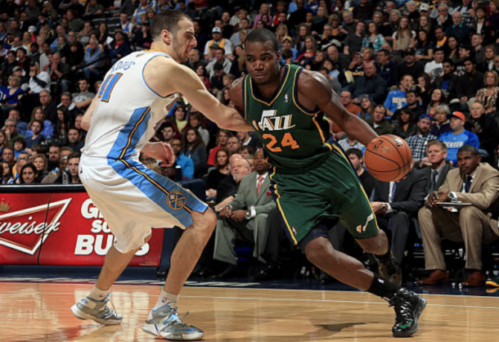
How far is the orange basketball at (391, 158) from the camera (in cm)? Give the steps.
Edge pixels: (363, 158), (412, 158)
Actual size parallel to the image plane ~ 28.8 cm
Size in the image = 412 - 363 = 49 px
Focal length ~ 670 px
Depth = focal length * actual size / size in the image = 670 * 28.8 / 49 = 393.8 cm
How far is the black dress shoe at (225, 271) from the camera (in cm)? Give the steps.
Edge pixels: (212, 275), (237, 271)
Actual size parallel to the image plane ~ 29.4 cm
Size in the image = sqrt((237 - 212)**2 + (275 - 271)**2) = 25 px
Depth = focal length * actual size / size in the image = 670 * 29.4 / 25 = 787.9 cm
